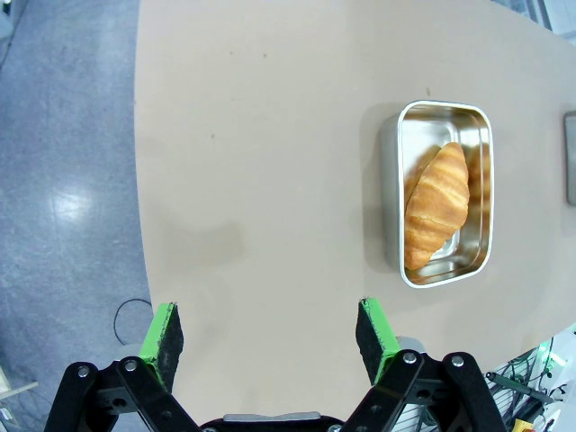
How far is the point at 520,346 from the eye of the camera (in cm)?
45.1

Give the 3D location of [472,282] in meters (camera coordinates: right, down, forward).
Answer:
(0.263, 0.081, 0.392)

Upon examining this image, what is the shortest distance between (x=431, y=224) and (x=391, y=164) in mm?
76

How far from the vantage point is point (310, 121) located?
12.49 inches

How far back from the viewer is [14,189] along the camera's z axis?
1029 millimetres

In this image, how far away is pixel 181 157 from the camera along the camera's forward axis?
301 millimetres

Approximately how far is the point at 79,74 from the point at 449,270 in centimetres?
134.9

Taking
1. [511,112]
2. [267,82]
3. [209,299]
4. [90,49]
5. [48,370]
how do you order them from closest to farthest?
[267,82]
[209,299]
[511,112]
[90,49]
[48,370]

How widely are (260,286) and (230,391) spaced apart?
0.14 metres

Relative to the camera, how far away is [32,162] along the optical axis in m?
1.03

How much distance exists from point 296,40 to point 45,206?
4.049ft

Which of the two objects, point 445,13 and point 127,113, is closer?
point 445,13

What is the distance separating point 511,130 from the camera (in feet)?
1.20

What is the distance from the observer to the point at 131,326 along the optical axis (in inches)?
47.58

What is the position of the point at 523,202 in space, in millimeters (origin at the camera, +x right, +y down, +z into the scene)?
(359, -31, 390)

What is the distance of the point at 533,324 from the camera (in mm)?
447

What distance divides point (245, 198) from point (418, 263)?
198 millimetres

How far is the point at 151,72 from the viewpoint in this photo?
28.0cm

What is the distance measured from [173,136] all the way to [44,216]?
115.2cm

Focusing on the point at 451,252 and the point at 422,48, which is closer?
the point at 422,48

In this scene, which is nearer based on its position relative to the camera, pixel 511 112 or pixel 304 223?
pixel 304 223

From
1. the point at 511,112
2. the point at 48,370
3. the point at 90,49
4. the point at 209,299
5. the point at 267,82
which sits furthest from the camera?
the point at 48,370

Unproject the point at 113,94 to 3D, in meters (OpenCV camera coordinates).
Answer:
(-0.631, -0.487, 1.058)
